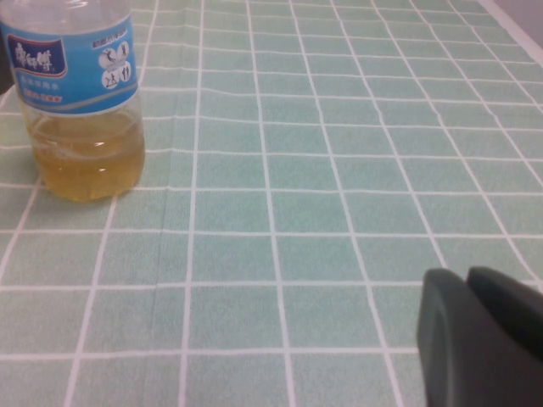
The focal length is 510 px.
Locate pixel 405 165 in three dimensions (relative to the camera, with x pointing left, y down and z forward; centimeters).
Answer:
(-8.0, -2.9, 30.6)

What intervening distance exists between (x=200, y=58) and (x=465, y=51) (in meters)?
0.22

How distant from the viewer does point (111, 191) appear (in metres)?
0.26

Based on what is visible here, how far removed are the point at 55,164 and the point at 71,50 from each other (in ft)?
0.19

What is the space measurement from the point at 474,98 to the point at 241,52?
0.18m

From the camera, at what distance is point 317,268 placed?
23.8 cm

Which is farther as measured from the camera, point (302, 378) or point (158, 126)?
point (158, 126)

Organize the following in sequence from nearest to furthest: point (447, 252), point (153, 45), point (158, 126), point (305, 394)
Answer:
1. point (305, 394)
2. point (447, 252)
3. point (158, 126)
4. point (153, 45)

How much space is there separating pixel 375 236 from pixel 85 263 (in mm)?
138

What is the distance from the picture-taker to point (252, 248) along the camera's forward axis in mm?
245

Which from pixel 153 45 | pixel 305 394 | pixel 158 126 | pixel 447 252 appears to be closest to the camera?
pixel 305 394

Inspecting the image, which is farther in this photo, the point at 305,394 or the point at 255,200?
the point at 255,200

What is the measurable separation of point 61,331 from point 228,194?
0.355 ft

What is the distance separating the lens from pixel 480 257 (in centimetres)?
25.1

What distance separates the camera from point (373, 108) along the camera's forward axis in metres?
0.36

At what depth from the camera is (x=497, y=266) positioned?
9.75 inches

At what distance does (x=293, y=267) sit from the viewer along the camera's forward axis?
0.24m

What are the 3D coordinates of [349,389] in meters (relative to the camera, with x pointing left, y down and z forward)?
(-0.030, 0.066, 0.193)

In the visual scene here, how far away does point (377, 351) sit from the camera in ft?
0.68

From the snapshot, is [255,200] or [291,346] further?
[255,200]

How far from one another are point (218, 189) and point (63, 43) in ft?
0.34

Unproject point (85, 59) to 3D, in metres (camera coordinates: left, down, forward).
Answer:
(0.077, -0.065, 0.217)

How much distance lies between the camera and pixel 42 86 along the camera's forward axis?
0.721 feet
